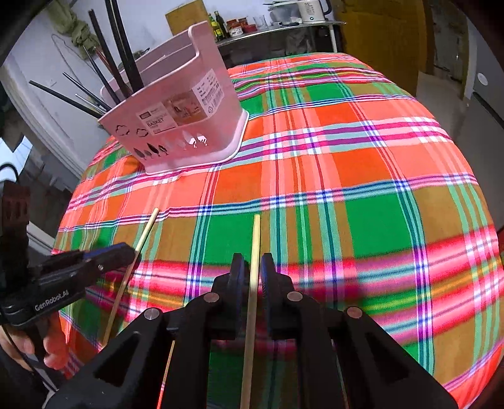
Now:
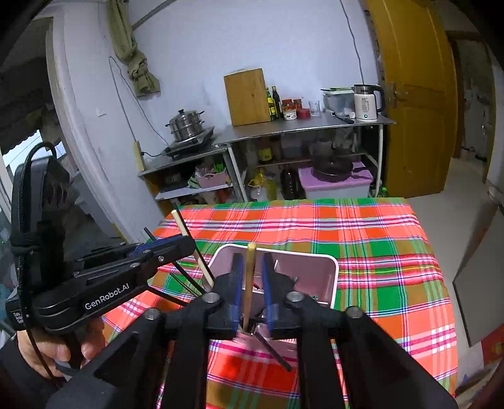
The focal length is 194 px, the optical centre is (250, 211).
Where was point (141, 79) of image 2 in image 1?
[86, 43]
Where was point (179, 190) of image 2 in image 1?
hidden
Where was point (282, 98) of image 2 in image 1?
[226, 20]
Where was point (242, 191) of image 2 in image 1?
hidden
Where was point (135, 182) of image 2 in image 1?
[96, 132]
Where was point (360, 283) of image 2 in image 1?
[284, 86]
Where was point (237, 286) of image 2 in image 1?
on the gripper
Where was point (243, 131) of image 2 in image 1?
hidden
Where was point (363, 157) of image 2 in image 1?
hidden
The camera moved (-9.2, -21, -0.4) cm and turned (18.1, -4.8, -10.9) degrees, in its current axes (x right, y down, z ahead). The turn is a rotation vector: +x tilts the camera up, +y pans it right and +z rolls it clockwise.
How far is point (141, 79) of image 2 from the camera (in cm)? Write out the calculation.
Same point in image 1: (86, 43)
Lens distortion: too large to triangulate
Depth by eye ~ 116.7 cm
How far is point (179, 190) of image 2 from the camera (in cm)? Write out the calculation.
Same point in image 1: hidden, so can't triangulate
Depth by eye ~ 145.5 cm
